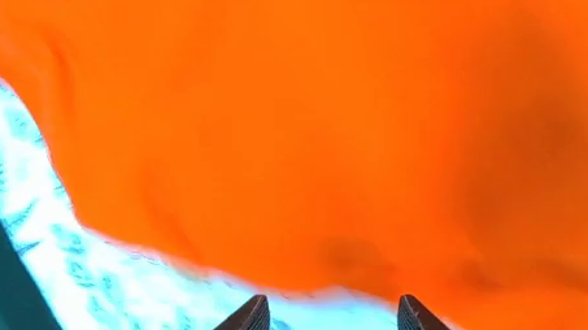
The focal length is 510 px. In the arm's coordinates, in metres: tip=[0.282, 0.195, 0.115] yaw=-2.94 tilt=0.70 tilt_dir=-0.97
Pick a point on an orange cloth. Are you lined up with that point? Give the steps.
Orange cloth: pixel (487, 120)
Going straight down, the gripper lands at: (398, 235)
Offset right in the image ≈ 0.036 m
Offset up in the image ≈ 0.053 m
Image right, in the arm's axes = (cos(yaw), sin(yaw)) = (cos(-2.94), sin(-2.94)) = (-0.980, -0.200)
Image up, in the arm's axes = (-sin(yaw), cos(yaw)) = (0.200, -0.980)
Move = offset right × image right + offset up × image up = 0.036 × (-0.980, -0.200) + 0.053 × (0.200, -0.980) = (-0.025, -0.059) m
New position = tip + move = (0.282, 0.195) + (-0.025, -0.059) = (0.257, 0.136) m
Distance to move = √((-0.025)² + (-0.059)²) = 0.064 m
Lined up (within 0.02 m)? 0.064 ≥ 0.02, so no
